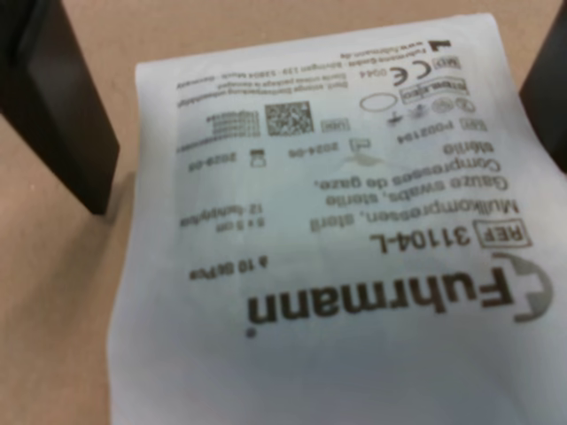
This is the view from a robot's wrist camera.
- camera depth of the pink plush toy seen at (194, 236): pink plush toy not visible
- small square white cotton packet (x, y): (329, 239)
